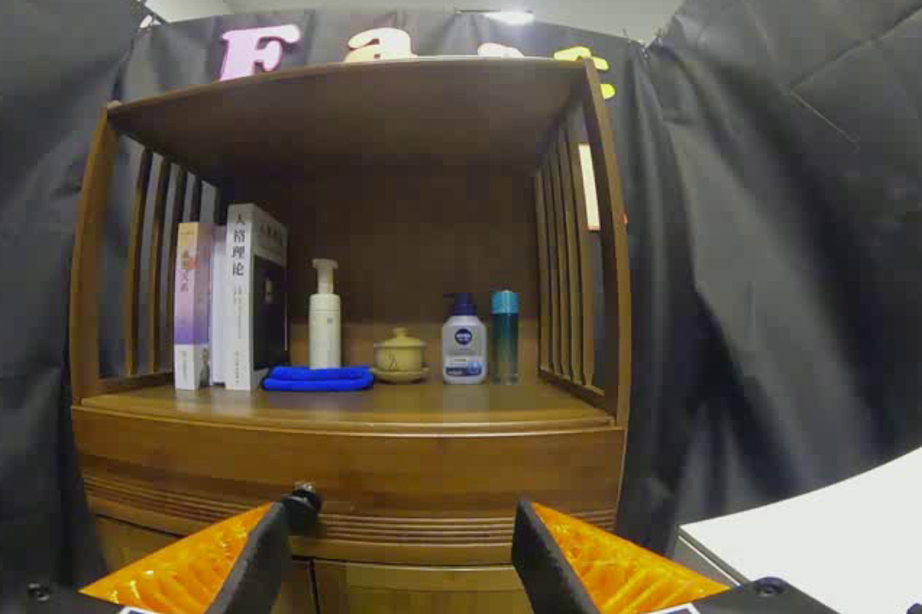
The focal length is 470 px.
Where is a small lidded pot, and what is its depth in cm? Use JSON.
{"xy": [400, 356], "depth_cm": 66.0}
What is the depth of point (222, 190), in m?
0.77
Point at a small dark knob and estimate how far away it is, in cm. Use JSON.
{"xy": [301, 501], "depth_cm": 36.7}
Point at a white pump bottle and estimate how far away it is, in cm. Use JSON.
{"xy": [326, 319], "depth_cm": 65.7}
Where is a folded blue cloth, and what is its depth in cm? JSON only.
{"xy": [319, 380], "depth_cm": 59.5}
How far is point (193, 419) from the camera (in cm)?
41.4
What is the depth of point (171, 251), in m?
0.61
